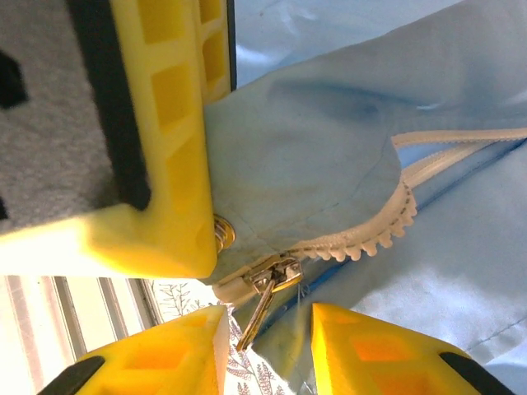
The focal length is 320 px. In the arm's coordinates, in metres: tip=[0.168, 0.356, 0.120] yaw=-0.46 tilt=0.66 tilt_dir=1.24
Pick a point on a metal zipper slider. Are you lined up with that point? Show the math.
Metal zipper slider: at (281, 275)
Spot straight below the gripper: (269, 319)
Offset right in the image ~ 0.004 m
Offset up in the image ~ 0.012 m
Image right, in the arm's axes = (cos(yaw), sin(yaw)) = (cos(-0.46), sin(-0.46)) = (0.896, -0.444)
Image up, in the arm's axes = (-sin(yaw), cos(yaw)) = (0.444, 0.896)
Move = offset right * image right + offset up * image up = 0.004 * (0.896, -0.444) + 0.012 * (0.444, 0.896) = (0.009, 0.009) m
Target = tip + move = (0.168, 0.356) + (0.009, 0.009) = (0.177, 0.365) m
Length of the move = sqrt(0.009**2 + 0.009**2) = 0.013 m
Lined up (within 0.02 m)? 0.013 < 0.02, so yes
